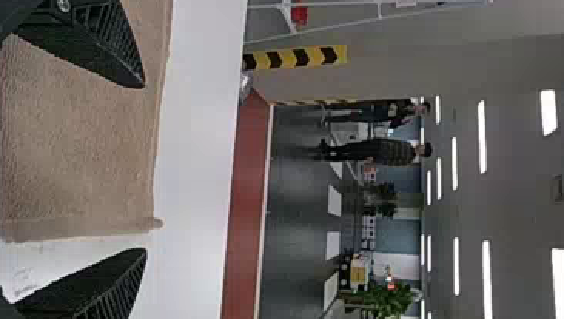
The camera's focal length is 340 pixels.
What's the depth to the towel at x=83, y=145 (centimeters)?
27.5 cm, roughly.
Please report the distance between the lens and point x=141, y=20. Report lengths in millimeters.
340 mm, roughly.
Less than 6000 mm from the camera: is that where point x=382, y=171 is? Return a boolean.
False
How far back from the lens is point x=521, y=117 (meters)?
The camera is 4.267 m from point x=521, y=117.
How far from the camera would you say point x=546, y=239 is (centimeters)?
Somewhere near 352.4 cm.
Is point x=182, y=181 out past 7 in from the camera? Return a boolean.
True
